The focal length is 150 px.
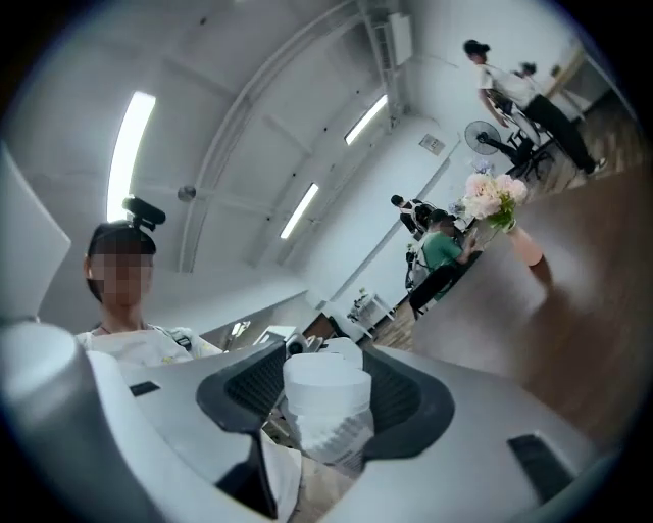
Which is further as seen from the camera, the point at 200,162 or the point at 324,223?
the point at 324,223

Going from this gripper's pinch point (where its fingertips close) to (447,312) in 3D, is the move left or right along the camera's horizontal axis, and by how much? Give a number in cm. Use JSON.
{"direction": "right", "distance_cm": 50.1}

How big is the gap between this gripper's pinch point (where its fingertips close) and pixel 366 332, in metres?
3.774

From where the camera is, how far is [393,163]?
2948 millimetres

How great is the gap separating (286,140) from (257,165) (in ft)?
2.016

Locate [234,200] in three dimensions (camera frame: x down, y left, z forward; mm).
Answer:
(-1034, 1446, 2101)

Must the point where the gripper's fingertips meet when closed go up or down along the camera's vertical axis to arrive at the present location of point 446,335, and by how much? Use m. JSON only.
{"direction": "down", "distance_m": 0.183}

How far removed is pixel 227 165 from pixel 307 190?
4.198 feet

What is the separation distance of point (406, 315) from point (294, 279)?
284.6cm

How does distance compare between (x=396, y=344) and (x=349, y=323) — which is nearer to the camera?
(x=396, y=344)

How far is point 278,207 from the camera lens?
9.567ft

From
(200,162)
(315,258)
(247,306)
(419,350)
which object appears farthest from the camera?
(315,258)

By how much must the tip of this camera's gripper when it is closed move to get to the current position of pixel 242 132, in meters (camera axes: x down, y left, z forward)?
(-1.719, 1.037, 1.305)

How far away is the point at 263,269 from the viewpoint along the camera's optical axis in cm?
362.6

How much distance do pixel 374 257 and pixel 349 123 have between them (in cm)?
288.9

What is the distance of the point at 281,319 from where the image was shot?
4.621m

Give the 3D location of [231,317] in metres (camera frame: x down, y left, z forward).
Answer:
(0.822, 1.559, 2.226)

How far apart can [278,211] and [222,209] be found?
1.065 meters

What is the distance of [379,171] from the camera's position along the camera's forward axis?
3.106m

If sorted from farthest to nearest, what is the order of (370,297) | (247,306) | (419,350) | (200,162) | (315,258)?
(315,258), (370,297), (247,306), (200,162), (419,350)

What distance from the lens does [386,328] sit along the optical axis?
3.046 metres

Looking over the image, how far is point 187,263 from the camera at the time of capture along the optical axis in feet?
6.916

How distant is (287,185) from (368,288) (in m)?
2.910

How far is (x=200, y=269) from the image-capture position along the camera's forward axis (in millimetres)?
2411

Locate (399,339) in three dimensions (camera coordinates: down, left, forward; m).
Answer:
(1.183, -1.182, 2.243)

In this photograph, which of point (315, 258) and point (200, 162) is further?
point (315, 258)

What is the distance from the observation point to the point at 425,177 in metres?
2.722
